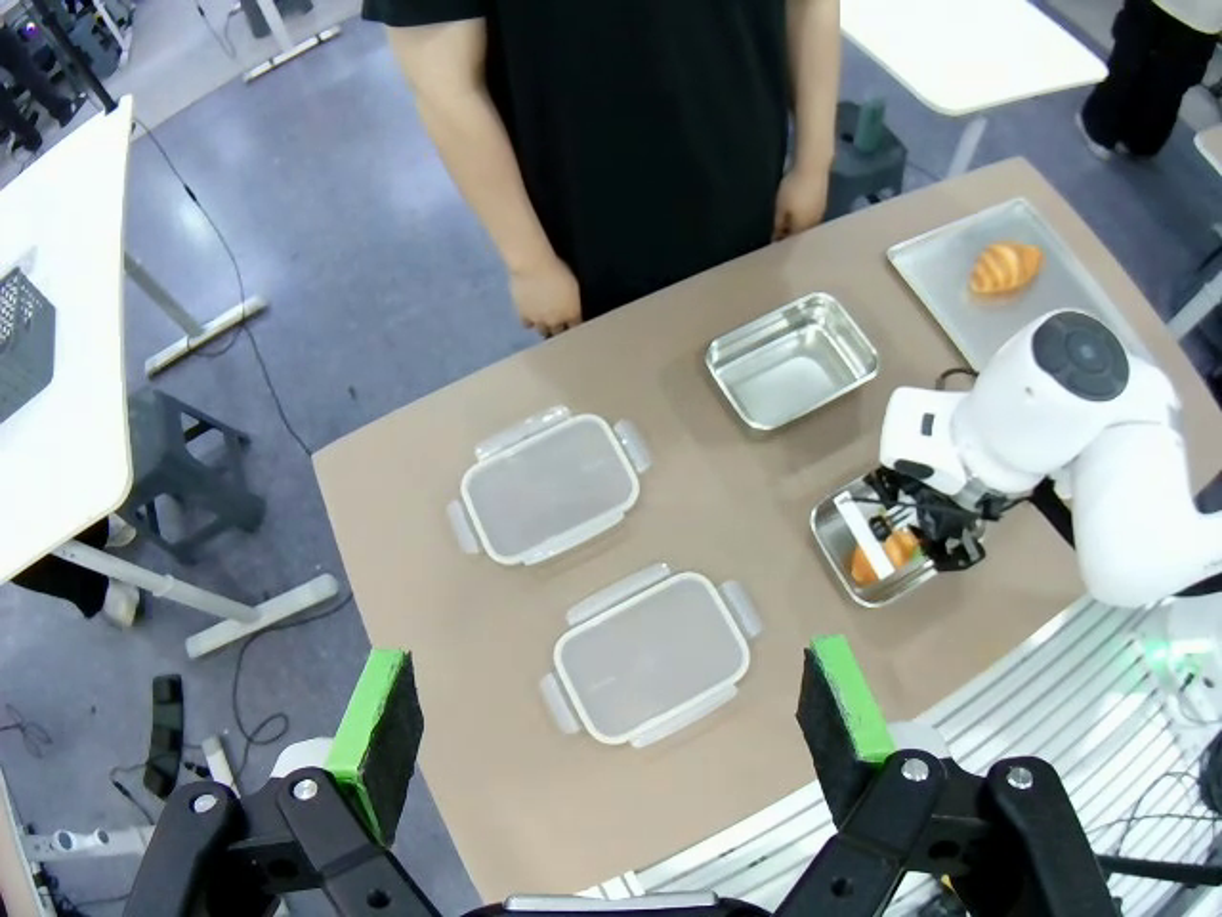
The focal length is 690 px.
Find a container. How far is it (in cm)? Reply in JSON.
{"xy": [791, 362], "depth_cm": 82.6}
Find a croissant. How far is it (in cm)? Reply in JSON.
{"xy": [1007, 266], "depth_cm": 80.7}
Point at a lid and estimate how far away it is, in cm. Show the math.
Position in the image: (554, 488)
Edges: (472, 522), (623, 447)
Apparent size = √((623 − 472)² + (522 − 447)²) = 169 px
Real size ≈ 19.1 cm
Depth = focal length × real size ÷ apparent size = 690 × 19.1 ÷ 169 = 78.0 cm
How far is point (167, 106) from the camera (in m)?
2.584
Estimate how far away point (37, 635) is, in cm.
168.2
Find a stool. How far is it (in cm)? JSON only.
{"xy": [167, 469], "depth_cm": 142.0}
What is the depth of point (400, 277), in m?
2.014
